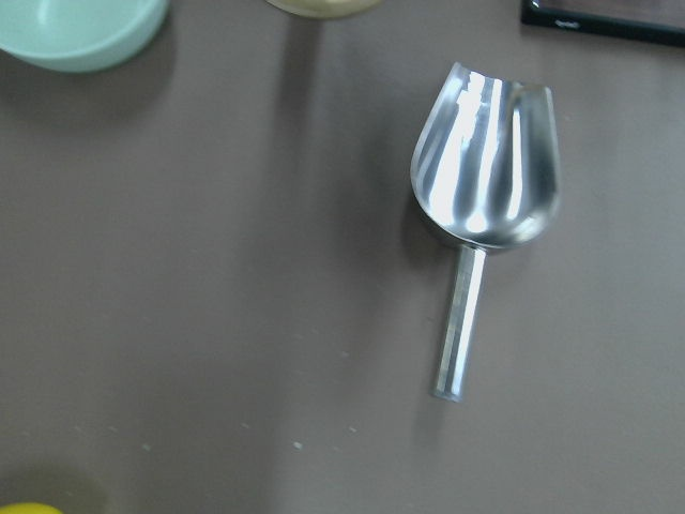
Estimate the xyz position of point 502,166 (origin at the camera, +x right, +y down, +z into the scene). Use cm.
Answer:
(10.7, -6.0, 33.4)

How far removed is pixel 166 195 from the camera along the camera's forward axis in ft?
1.126

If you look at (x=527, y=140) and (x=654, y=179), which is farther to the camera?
(x=654, y=179)

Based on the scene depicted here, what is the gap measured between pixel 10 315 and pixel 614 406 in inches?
16.19

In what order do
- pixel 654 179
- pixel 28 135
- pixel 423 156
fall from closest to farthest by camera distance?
pixel 423 156 → pixel 28 135 → pixel 654 179

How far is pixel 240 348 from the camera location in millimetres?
331

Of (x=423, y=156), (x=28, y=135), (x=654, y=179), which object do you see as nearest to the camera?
(x=423, y=156)

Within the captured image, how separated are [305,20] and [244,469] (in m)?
0.319

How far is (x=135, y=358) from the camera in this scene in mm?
326

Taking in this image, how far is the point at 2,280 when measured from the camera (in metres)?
0.328

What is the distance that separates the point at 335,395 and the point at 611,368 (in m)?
0.192

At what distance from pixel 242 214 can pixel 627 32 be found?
0.324m

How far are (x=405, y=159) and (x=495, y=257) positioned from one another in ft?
0.312

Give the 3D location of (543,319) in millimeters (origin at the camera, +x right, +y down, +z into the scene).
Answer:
(139, 45, 346)

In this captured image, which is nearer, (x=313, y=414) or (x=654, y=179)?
(x=313, y=414)

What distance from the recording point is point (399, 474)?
32.4 centimetres

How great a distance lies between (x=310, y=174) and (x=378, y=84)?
0.085 meters

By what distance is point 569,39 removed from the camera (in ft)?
1.248

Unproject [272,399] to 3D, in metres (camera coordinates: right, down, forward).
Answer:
(-0.047, 0.095, 0.327)

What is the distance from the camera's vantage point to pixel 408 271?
34.5 cm

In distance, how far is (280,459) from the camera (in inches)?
12.65

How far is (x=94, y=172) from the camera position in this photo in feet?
1.125

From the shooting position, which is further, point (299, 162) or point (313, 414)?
point (299, 162)
